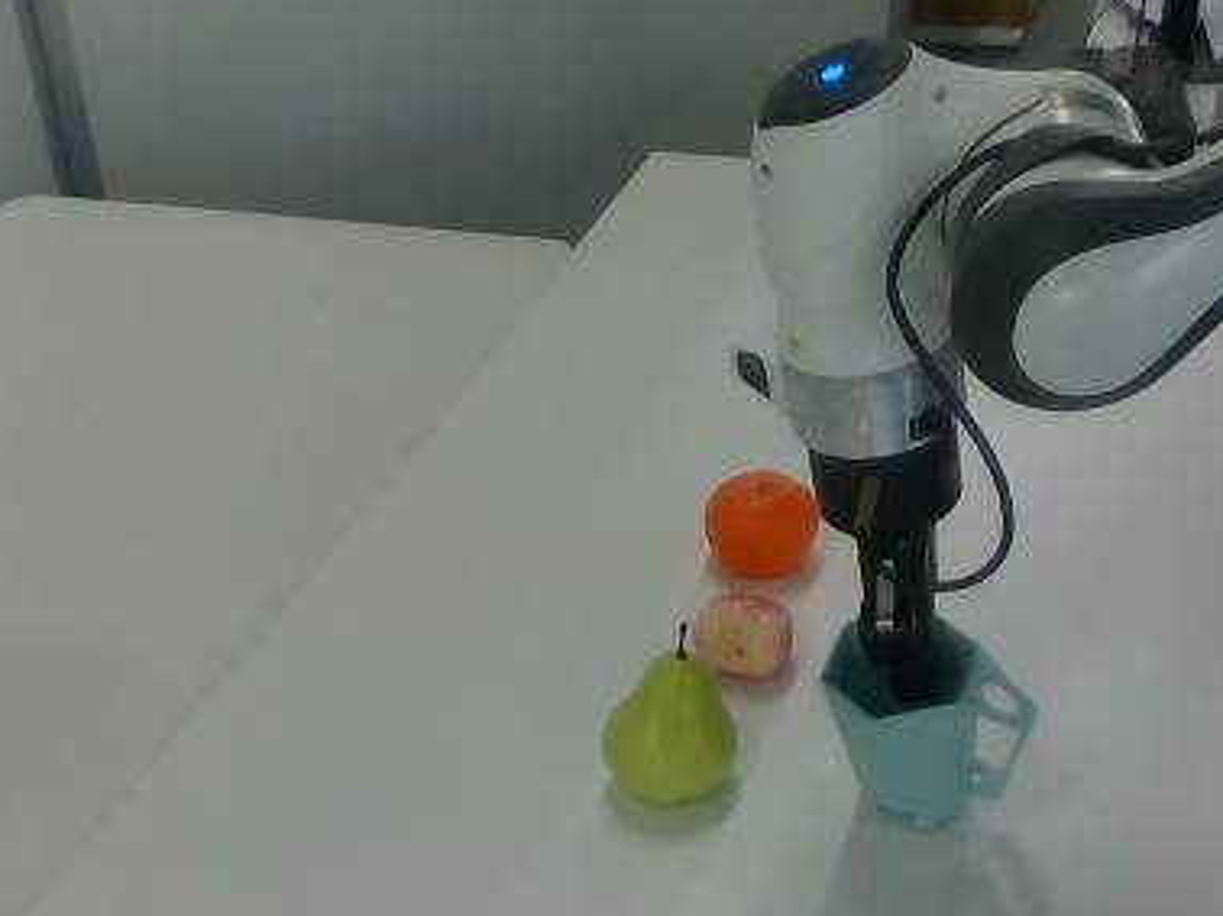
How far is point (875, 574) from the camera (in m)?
1.000
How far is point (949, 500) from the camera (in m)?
0.983
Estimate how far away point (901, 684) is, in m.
1.068
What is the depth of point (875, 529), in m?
0.982
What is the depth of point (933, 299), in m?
0.912
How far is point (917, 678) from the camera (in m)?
1.062
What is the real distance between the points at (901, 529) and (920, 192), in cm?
17.8
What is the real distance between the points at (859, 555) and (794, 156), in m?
0.235
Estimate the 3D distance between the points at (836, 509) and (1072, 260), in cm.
22.5
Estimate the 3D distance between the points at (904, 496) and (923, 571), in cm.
6.0
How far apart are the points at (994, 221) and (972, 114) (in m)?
0.075
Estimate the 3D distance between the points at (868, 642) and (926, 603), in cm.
4.8
